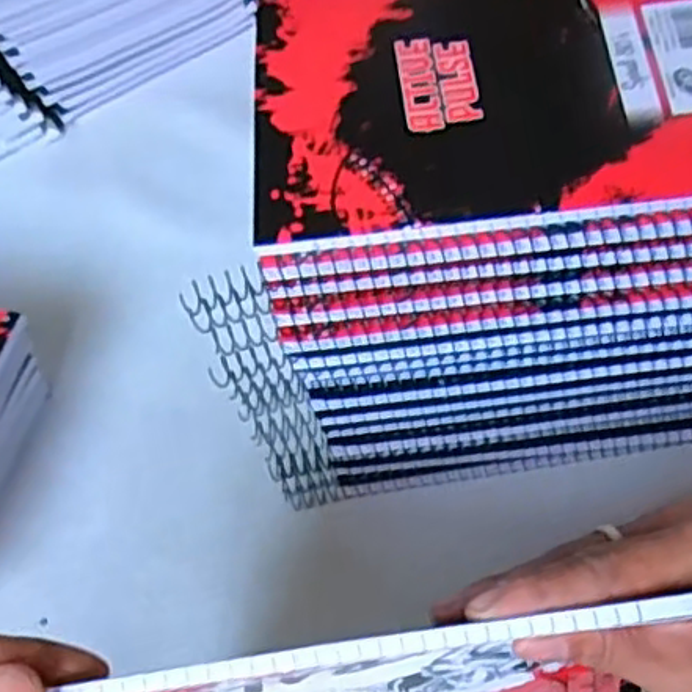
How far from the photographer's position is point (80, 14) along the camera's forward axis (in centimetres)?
58.1

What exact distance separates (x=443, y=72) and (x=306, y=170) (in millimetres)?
70

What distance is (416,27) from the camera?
1.242 ft

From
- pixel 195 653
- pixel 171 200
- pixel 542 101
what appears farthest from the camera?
pixel 171 200

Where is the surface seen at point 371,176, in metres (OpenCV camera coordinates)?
(0.010, -0.062, 0.338)

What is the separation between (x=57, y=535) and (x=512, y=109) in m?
0.29

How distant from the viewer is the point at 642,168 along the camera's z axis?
320mm

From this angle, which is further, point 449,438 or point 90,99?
point 90,99

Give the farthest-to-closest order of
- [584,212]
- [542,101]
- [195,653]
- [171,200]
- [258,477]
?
[171,200] → [258,477] → [195,653] → [542,101] → [584,212]

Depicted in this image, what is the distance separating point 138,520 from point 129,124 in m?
0.28

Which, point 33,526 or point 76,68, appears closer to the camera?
point 33,526

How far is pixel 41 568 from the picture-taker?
438 mm

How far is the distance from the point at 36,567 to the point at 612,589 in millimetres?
295

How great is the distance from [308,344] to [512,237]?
89 mm

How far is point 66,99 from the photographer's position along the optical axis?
0.61m

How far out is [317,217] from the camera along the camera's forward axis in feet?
1.08

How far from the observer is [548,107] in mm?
345

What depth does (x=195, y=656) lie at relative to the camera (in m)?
0.40

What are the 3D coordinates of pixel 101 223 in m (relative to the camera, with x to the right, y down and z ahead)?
(-0.151, -0.075, 0.584)

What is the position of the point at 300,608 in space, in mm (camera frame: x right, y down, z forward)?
(-21, 122, 408)

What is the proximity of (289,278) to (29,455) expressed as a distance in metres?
0.22

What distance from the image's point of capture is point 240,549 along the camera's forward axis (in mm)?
426

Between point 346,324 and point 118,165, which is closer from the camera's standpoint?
point 346,324
